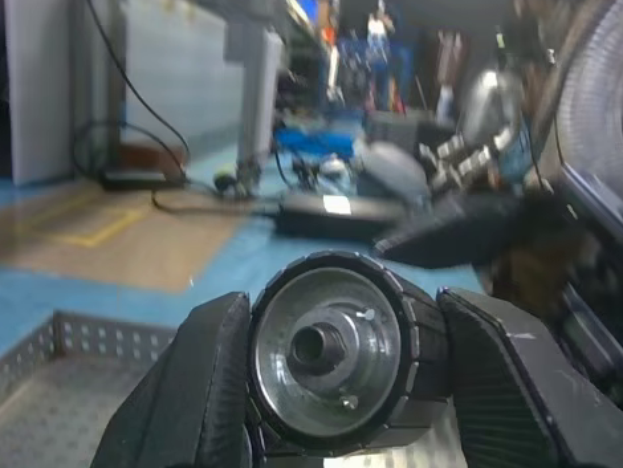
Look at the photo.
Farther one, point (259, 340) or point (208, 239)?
Point (208, 239) is the farther one.

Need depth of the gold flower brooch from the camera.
I don't see the gold flower brooch anywhere in the frame.

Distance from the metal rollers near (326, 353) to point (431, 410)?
Close to 2.4 cm.

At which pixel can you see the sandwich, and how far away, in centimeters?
I'd need a view that shows the sandwich, and this one doesn't.

